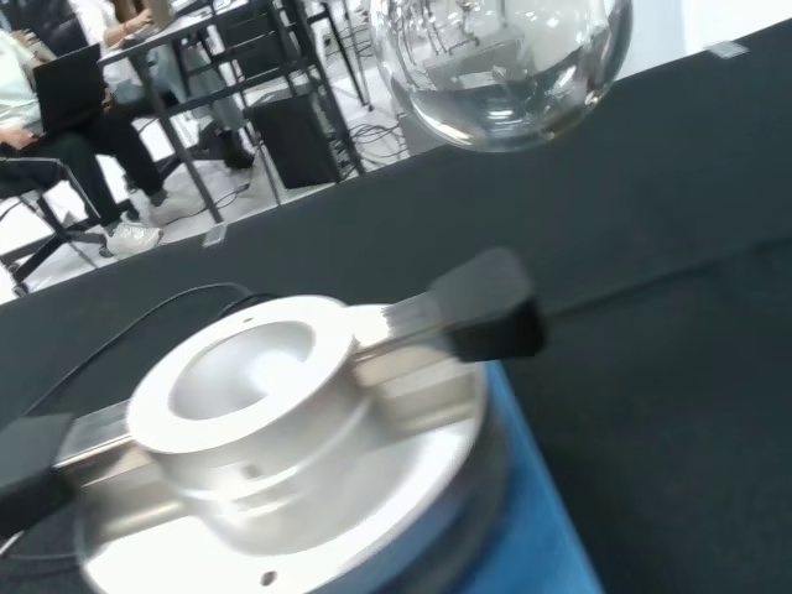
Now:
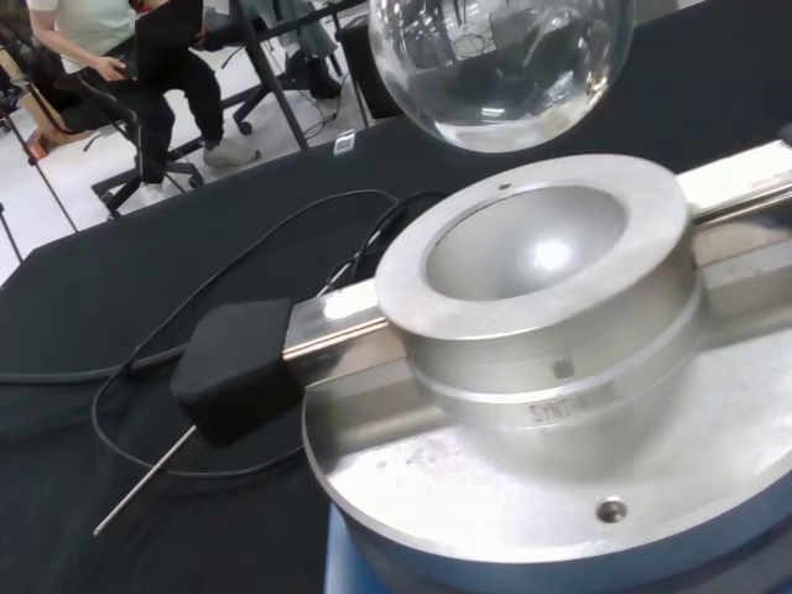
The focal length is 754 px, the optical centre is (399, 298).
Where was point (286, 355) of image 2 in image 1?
[55, 465]
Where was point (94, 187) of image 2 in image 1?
[2, 257]
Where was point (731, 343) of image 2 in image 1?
[386, 444]
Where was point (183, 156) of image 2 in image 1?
[90, 228]
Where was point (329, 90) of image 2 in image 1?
[242, 161]
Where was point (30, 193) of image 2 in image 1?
out of view
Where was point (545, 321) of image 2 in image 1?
[233, 436]
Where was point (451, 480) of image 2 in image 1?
[173, 560]
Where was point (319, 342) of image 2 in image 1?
[84, 452]
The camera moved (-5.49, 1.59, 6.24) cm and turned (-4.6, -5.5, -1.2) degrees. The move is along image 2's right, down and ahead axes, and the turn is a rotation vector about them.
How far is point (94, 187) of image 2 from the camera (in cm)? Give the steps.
Match in image 1: (2, 257)
Lens distortion: small
Without the rotation = (2, 257) rotated by (4.6, 5.5, 1.2) degrees = (89, 192)
Disparity in x = 89 - 94 = -5 px, too small to triangulate
Depth ~ 345.7 cm
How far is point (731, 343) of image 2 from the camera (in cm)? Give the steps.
Match in image 1: (386, 444)
Lens distortion: small
Without the rotation = (386, 444) rotated by (4.6, 5.5, 1.2) degrees = (456, 383)
Disparity in x = 456 - 731 = -275 px
Pixels from centre = 456 - 399 = 57 px
Depth = (focal length * move right - pixels from centre * move ahead) / disparity = (754 * (-5.49) - 57 * 6.24) / (-275) = (-4139.46 - 355.68) / (-275) = -4495.14 / (-275) = 16.3 cm
